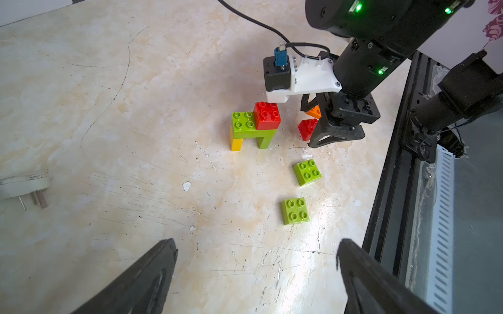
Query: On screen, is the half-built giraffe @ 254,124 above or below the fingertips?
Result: Above
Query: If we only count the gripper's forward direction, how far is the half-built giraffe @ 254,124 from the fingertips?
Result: Around 18 cm
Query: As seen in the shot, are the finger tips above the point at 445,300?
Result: Yes
